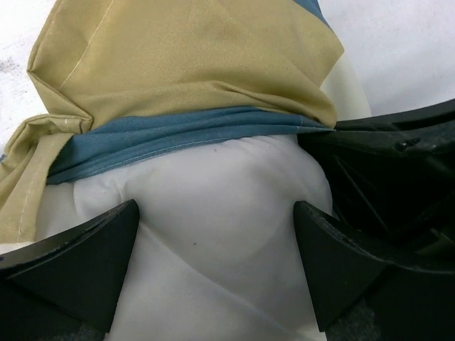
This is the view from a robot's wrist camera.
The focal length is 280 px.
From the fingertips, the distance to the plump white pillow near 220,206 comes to 0.014 metres.
